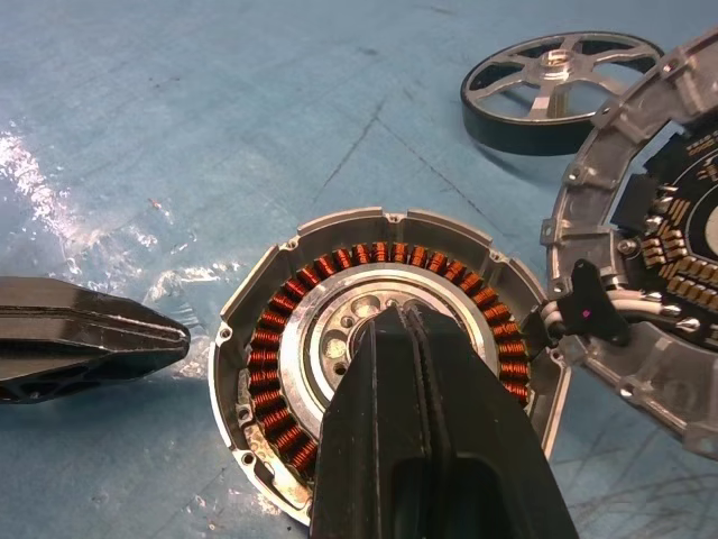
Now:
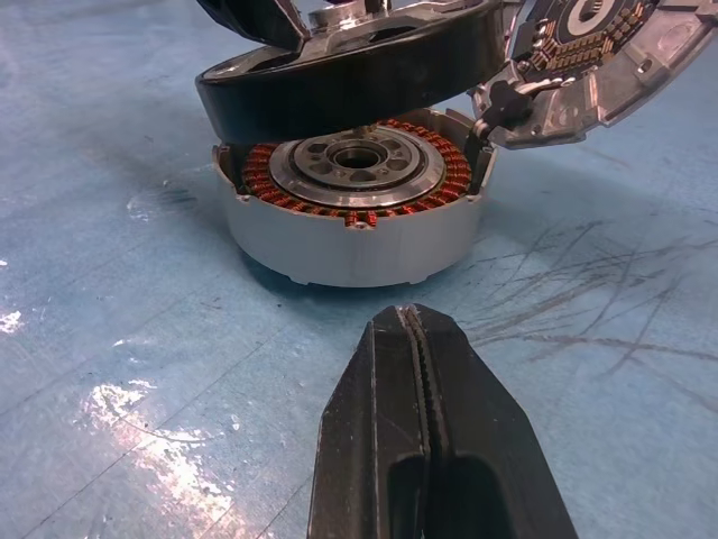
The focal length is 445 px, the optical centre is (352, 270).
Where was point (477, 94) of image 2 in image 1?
[555, 254]
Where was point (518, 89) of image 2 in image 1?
[613, 295]
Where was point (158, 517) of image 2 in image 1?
out of view
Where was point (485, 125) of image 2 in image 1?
[558, 316]
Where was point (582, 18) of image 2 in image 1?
out of view
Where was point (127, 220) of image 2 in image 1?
hidden
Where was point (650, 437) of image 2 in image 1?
out of view
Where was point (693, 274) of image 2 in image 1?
out of view
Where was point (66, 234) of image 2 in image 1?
hidden
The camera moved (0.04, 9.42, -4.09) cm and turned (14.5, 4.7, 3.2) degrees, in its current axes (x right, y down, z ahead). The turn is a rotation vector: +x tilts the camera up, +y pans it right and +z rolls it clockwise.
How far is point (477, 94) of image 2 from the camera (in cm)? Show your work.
Match in image 1: (555, 254)
Lens distortion: small
Corrected for the turn = (555, 254) rotated by (-14.5, -4.7, -3.2) degrees = (518, 356)
Shift in y = 356 - 94 = 262 px
Pixels from centre = 356 - 270 = 86 px
Depth = (focal length * move down - pixels from centre * move ahead) / shift = (445 * 9.42 - 86 * (-4.09)) / 262 = (4191.9 - (-351.74)) / 262 = 4543.64 / 262 = 17.3 cm
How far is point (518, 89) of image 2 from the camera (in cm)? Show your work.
Match in image 1: (613, 295)
Lens distortion: small
Corrected for the turn = (613, 295) rotated by (-14.5, -4.7, -3.2) degrees = (580, 394)
Shift in y = 394 - 89 = 305 px
Pixels from centre = 394 - 270 = 124 px
Depth = (focal length * move down - pixels from centre * move ahead) / shift = (445 * 9.42 - 124 * (-4.09)) / 305 = (4191.9 - (-507.16)) / 305 = 4699.06 / 305 = 15.4 cm
